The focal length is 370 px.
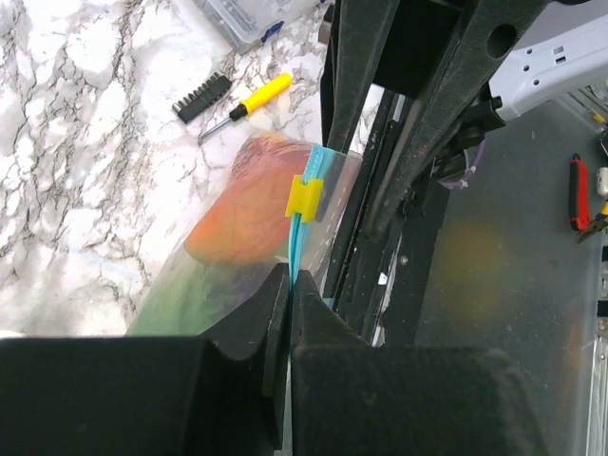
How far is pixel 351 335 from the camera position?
0.269ft

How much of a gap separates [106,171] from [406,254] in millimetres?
376

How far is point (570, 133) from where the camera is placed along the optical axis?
72.2 cm

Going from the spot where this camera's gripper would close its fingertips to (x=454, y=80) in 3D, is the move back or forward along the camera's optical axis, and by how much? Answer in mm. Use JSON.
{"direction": "back", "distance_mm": 28}

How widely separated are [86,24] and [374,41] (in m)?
0.402

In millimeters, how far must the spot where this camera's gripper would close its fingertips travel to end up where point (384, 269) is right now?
362

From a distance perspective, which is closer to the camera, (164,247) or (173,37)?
(164,247)

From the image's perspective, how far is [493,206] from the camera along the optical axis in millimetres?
598

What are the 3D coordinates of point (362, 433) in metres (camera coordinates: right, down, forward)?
(0.004, 0.016, 0.029)

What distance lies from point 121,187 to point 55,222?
67mm

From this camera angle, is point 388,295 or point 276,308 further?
point 388,295

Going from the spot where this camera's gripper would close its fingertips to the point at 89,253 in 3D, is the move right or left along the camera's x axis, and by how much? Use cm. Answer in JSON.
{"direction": "left", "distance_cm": 20.2}

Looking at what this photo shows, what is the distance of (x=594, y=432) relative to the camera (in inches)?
23.83

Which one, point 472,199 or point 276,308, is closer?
point 276,308

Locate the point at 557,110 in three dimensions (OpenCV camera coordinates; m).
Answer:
(0.488, -0.237, 0.717)

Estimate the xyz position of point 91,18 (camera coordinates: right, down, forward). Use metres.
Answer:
(-0.229, -0.228, 0.392)

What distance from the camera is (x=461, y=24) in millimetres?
120

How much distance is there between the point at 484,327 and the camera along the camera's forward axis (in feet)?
1.798

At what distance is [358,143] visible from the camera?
0.510m

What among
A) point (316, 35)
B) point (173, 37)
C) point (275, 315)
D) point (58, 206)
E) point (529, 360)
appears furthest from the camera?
point (529, 360)

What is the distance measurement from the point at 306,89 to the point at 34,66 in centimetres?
29.7

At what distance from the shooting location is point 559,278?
25.04 inches

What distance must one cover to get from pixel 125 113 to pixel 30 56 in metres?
0.097

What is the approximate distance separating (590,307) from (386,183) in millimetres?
722

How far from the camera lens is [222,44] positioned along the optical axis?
1.477 ft

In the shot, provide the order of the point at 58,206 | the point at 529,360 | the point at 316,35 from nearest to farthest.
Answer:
the point at 58,206 → the point at 316,35 → the point at 529,360

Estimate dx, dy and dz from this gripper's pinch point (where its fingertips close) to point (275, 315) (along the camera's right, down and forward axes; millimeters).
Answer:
(-1, 2, -55)
